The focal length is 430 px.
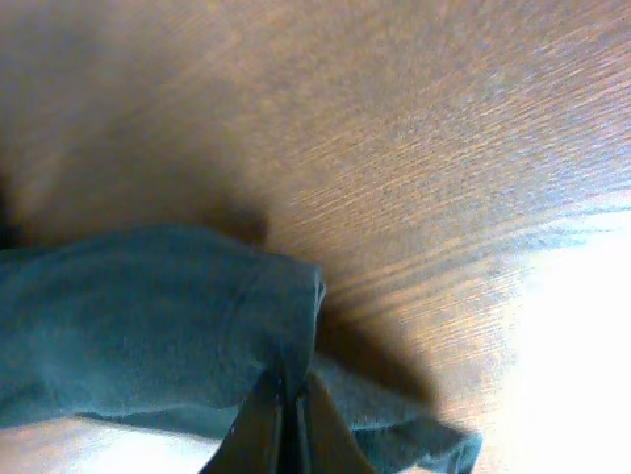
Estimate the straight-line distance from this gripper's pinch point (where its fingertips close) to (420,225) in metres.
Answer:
0.166

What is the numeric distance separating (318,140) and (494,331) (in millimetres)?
146

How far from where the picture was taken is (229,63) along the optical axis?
0.250m

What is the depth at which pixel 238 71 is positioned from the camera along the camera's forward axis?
249 mm

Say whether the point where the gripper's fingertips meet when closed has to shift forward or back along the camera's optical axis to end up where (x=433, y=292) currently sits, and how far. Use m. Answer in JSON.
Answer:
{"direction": "forward", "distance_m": 0.152}

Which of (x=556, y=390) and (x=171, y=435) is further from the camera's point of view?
(x=171, y=435)

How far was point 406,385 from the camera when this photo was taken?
0.259 metres

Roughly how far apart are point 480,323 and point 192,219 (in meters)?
0.183

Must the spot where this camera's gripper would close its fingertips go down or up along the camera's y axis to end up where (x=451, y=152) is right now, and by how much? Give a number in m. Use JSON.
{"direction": "up", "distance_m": 0.080}

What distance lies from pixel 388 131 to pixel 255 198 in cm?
8.7

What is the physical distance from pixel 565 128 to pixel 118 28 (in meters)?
0.265

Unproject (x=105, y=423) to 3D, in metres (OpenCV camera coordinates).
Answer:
(-0.159, 0.141, 0.312)

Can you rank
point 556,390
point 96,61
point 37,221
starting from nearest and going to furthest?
point 556,390 < point 96,61 < point 37,221

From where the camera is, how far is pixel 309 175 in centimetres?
25.1

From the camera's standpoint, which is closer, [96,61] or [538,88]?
[538,88]

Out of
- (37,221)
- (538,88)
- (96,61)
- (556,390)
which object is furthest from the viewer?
(37,221)

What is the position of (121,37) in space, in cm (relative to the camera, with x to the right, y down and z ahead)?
(-12.3, -12.7, 26.1)

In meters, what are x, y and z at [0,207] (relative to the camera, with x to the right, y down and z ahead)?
(-0.235, -0.022, 0.301)

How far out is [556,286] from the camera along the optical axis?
0.233 m

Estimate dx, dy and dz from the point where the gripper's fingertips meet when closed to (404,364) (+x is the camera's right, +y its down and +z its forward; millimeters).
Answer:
(59, 41, 162)

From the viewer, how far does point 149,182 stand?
0.898 feet

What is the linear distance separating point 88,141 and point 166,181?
0.064 m

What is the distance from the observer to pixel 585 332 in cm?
23.4

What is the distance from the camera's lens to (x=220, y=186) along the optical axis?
10.37 inches

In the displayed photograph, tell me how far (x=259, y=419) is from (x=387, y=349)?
0.199 m

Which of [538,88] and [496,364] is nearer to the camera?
[538,88]

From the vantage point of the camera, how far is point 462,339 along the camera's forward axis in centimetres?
24.8
